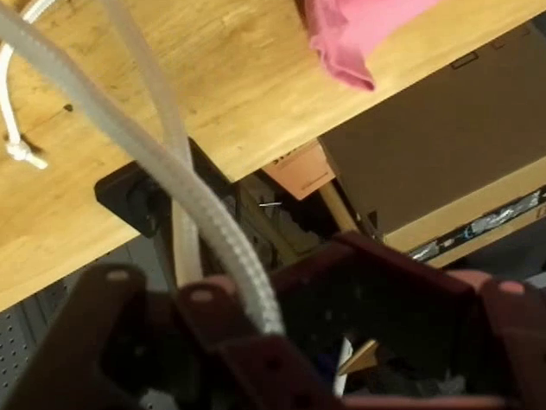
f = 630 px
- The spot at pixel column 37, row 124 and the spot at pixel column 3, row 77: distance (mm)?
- 45 millimetres
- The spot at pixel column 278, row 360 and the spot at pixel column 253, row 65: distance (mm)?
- 304 millimetres
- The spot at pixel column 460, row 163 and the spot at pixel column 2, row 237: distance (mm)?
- 618 millimetres
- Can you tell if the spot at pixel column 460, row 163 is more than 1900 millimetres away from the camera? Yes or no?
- no
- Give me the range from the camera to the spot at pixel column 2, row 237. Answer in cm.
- 42.3 centimetres
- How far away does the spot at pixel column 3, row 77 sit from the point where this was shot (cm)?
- 31.1 centimetres
